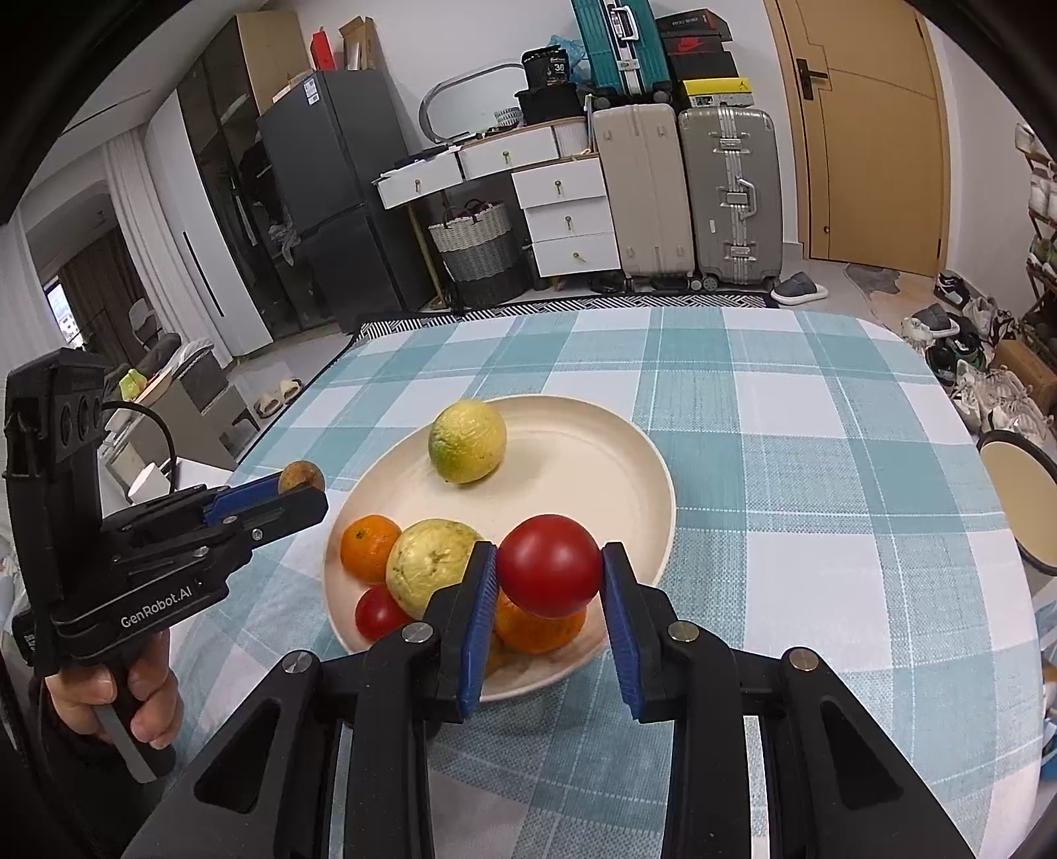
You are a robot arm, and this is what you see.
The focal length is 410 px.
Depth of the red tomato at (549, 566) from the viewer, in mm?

~109 mm.

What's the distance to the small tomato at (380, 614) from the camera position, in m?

~0.175 m.

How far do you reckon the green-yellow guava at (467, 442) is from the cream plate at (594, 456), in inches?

~3.1 in.

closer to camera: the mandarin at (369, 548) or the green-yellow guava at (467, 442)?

The mandarin.

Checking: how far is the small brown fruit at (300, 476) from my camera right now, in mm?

~174 mm.

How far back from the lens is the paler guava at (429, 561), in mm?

~165 mm.

